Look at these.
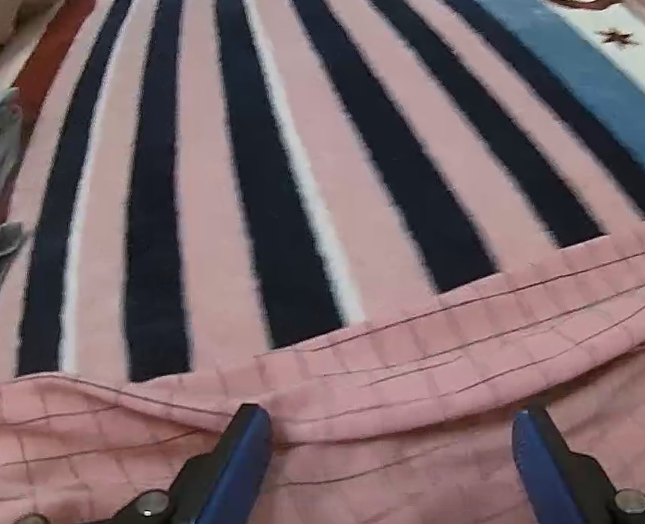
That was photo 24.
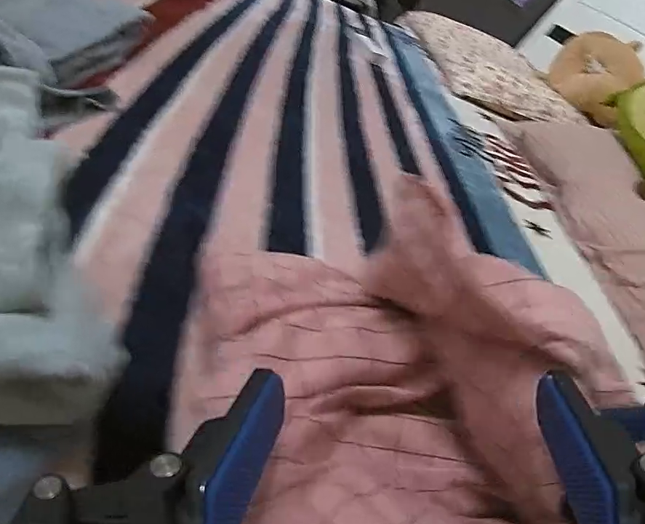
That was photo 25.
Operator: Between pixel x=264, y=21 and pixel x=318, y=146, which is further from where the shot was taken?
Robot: pixel x=264, y=21
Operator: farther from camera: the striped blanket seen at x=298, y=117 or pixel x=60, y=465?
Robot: the striped blanket seen at x=298, y=117
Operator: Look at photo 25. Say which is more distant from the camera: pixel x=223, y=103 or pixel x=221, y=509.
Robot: pixel x=223, y=103
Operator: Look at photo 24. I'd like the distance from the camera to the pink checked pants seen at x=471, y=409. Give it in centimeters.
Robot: 13.6cm
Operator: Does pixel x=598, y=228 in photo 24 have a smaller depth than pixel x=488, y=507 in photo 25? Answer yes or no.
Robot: no
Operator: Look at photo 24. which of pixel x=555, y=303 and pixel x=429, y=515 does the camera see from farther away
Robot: pixel x=555, y=303
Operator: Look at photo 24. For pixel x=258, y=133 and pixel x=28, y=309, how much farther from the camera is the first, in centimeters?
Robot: 5.4cm
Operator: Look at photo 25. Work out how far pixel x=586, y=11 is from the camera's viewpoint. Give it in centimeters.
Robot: 108.4cm
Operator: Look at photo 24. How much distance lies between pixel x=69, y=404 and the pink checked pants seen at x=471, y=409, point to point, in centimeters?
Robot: 13.9cm
